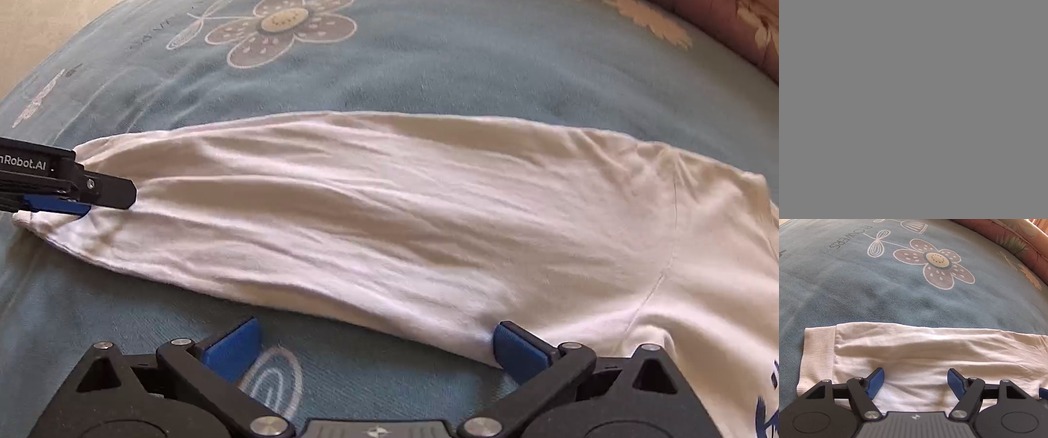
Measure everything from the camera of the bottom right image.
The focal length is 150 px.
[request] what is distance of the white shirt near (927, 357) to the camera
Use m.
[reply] About 0.171 meters.
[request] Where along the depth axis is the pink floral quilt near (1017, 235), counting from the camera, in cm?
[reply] About 47.2 centimeters.
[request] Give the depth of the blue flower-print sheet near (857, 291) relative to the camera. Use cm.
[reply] About 20.0 centimeters.
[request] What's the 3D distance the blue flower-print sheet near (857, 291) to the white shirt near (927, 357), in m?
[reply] About 0.134 meters.
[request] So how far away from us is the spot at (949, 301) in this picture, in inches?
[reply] About 9.1 inches.
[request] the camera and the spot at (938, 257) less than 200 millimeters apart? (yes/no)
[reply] No.
